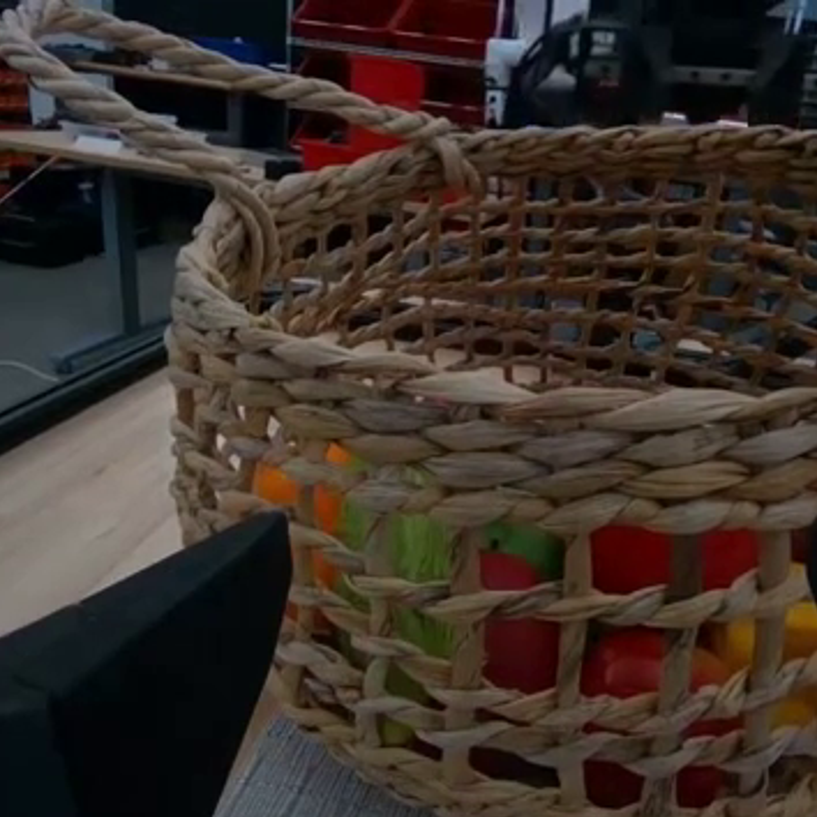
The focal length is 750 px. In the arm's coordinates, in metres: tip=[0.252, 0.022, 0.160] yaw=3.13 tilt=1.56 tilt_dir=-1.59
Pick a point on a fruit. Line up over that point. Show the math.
Fruit: at (631, 550)
Spot straight below the gripper: below the picture
Offset right in the picture: about 0.024 m
Offset up in the picture: about 0.051 m
Picture right, in the arm's axes = (cos(yaw), sin(yaw)) = (cos(3.13), sin(3.13)) = (-1.000, 0.012)
Picture up, in the arm's axes = (-sin(yaw), cos(yaw)) = (-0.012, -1.000)
Move = offset right * picture right + offset up * picture up = 0.024 * (-1.000, 0.012) + 0.051 * (-0.012, -1.000) = (-0.025, -0.051) m
New position = tip + move = (0.252, 0.022) + (-0.025, -0.051) = (0.227, -0.029) m
Distance to move = sqrt((-0.025)^2 + (-0.051)^2) = 0.057 m
Lined up to begin with (within 0.02 m)? 0.057 >= 0.02, so no
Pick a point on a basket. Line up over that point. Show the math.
Basket: at (615, 345)
Spot straight below the gripper: below the picture
Offset right in the picture: about 0.059 m
Offset up in the picture: about 0.287 m
Picture right, in the arm's axes = (cos(yaw), sin(yaw)) = (cos(3.13), sin(3.13)) = (-1.000, 0.012)
Picture up, in the arm's axes = (-sin(yaw), cos(yaw)) = (-0.012, -1.000)
Move = offset right * picture right + offset up * picture up = 0.059 * (-1.000, 0.012) + 0.287 * (-0.012, -1.000) = (-0.062, -0.286) m
New position = tip + move = (0.252, 0.022) + (-0.062, -0.286) = (0.190, -0.264) m
Distance to move = sqrt((-0.062)^2 + (-0.286)^2) = 0.293 m
Lined up to begin with (within 0.02 m)? 0.293 >= 0.02, so no
